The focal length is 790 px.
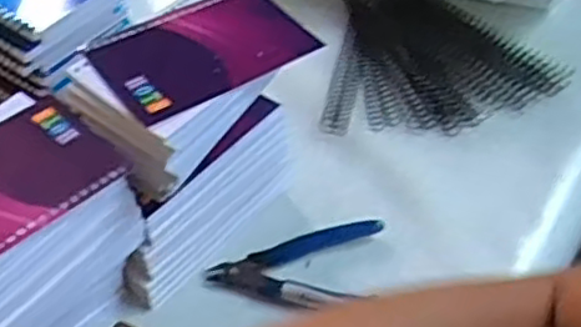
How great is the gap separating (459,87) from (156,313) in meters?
0.31

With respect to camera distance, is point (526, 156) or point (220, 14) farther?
point (526, 156)

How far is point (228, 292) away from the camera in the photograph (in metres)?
0.50

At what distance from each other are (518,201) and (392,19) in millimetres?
197

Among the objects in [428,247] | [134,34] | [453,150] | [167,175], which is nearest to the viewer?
[167,175]

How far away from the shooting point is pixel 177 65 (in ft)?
1.51

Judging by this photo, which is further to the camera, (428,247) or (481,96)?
(481,96)

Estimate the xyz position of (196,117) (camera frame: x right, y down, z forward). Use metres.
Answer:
(-0.052, -0.025, 0.438)

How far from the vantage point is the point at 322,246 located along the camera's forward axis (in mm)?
523

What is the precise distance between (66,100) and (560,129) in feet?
1.24

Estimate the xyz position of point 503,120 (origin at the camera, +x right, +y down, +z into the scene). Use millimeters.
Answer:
(161, -33, 624)

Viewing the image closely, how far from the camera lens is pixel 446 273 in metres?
0.53

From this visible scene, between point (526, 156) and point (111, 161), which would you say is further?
point (526, 156)

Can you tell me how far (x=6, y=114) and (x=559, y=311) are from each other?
0.30 metres

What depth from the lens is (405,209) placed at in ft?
1.84

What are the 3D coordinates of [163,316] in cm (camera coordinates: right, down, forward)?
(-7.7, 9.3, 48.4)

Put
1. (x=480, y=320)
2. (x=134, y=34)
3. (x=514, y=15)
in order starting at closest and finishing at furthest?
(x=480, y=320) < (x=134, y=34) < (x=514, y=15)

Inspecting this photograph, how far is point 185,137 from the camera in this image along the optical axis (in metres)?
0.43

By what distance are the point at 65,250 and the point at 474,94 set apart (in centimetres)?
36.2

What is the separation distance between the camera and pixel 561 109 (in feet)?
2.11

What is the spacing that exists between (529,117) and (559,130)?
2.3 centimetres

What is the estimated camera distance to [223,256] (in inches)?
19.83

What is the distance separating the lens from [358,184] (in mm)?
563
